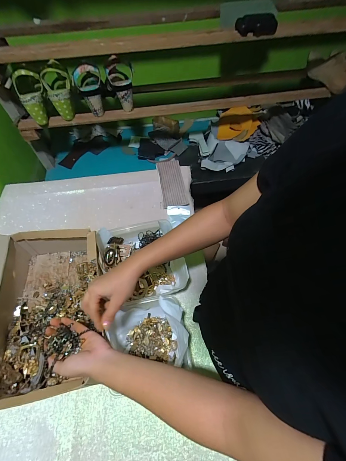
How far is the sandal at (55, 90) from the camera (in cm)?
67.1
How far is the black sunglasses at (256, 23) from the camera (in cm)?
60.9
